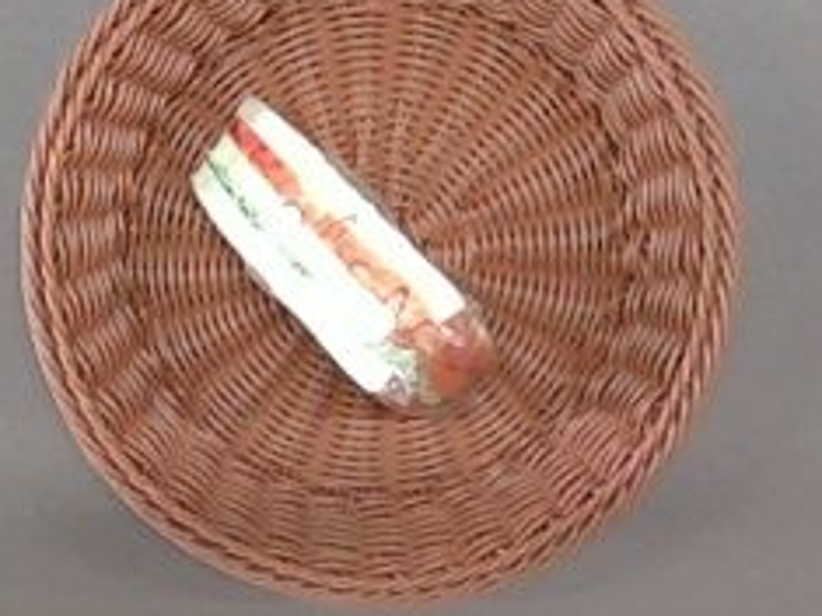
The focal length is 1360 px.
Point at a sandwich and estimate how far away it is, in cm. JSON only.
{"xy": [341, 260], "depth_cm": 50.8}
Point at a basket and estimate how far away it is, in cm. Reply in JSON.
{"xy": [113, 348], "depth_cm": 58.8}
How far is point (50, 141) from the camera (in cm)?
54.2
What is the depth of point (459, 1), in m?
0.567
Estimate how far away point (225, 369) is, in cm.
60.7
